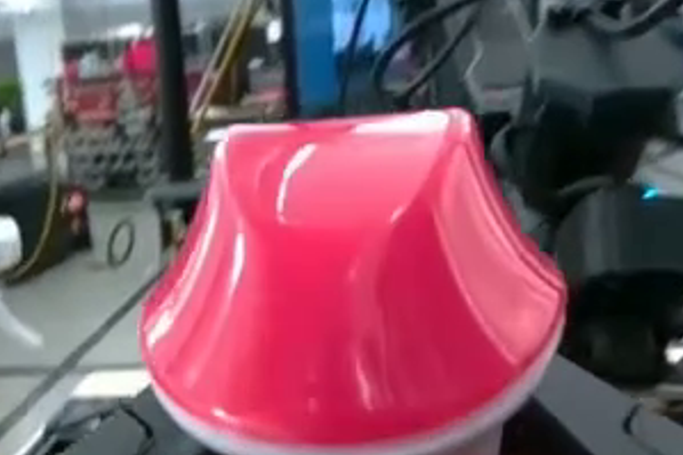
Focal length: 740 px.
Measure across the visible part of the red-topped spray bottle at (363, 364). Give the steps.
Real size ≈ 3.8 cm
Edges: (149, 364), (547, 364)
Size in pixels = 547 - 149 = 398 px
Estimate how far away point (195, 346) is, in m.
0.07
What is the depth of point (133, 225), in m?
5.12
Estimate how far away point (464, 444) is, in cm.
6.6
